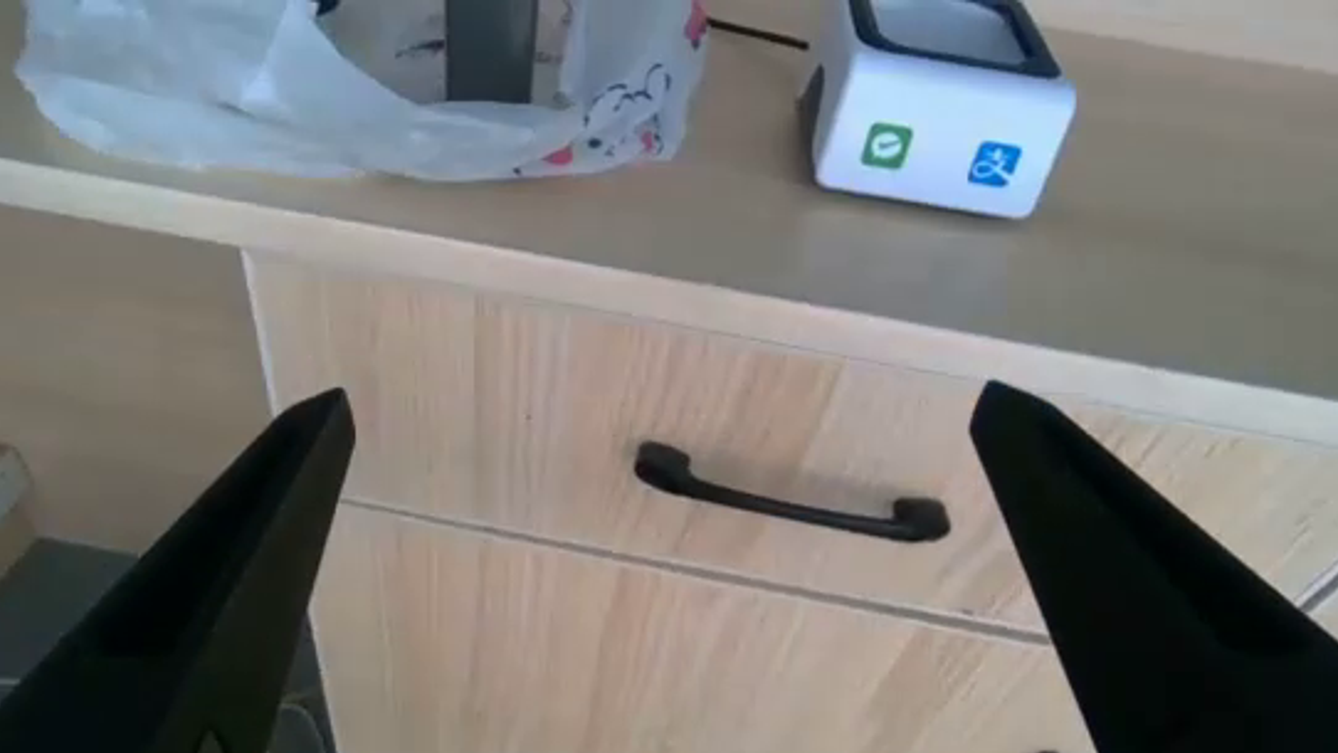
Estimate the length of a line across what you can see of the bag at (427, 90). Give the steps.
True size ≈ 26.0 cm
Opposite edges: (30, 90), (692, 90)
Apparent size = 692 - 30 = 662 px
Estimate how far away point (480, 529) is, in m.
0.382
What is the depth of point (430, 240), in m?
0.283
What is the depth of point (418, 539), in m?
0.389
